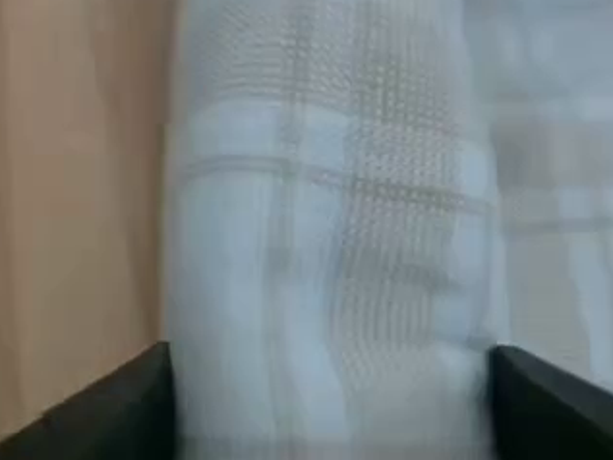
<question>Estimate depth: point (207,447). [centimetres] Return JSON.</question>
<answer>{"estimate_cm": 9}</answer>
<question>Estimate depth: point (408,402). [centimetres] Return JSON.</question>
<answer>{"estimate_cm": 10}</answer>
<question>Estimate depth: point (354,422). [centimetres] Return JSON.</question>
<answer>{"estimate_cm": 9}</answer>
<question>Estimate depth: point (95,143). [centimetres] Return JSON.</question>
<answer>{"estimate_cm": 15}</answer>
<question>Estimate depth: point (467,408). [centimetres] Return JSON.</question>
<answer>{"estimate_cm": 10}</answer>
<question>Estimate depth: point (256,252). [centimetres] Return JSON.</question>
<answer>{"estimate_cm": 10}</answer>
